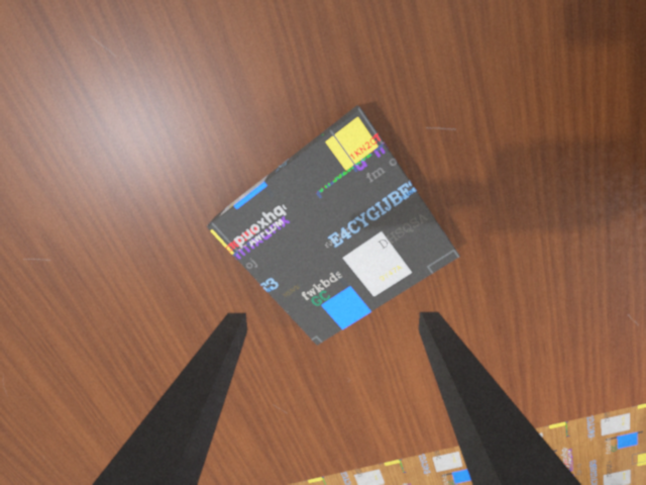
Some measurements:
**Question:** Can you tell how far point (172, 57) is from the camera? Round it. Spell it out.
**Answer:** nine inches

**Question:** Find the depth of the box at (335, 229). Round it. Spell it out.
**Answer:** ten inches

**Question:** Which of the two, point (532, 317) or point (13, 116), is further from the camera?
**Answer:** point (532, 317)

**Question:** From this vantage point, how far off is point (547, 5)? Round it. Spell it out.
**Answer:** nine inches

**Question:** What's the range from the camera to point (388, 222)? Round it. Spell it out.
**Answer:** ten inches

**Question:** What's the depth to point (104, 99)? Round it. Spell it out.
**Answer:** ten inches

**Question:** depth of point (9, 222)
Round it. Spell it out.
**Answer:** eleven inches

